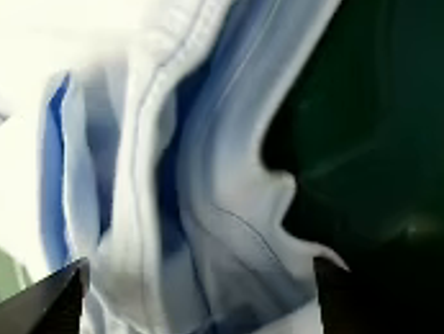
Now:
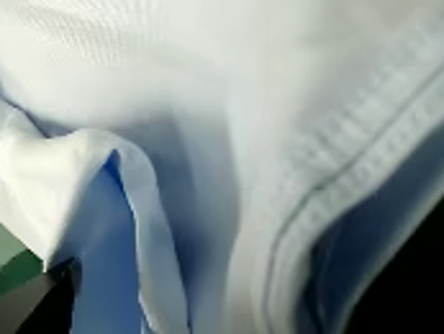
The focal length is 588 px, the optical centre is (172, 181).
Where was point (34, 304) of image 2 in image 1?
on the gripper
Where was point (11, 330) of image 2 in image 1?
on the gripper
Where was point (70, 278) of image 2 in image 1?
on the gripper
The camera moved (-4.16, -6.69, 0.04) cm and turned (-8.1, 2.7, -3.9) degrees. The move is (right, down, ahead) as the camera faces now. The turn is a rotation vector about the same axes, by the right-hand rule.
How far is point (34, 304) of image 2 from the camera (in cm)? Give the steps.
Same point in image 1: it moves with the camera, so can't triangulate
Estimated depth ≈ 13.3 cm
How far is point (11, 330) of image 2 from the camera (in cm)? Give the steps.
Same point in image 1: it moves with the camera, so can't triangulate
Estimated depth ≈ 12.2 cm
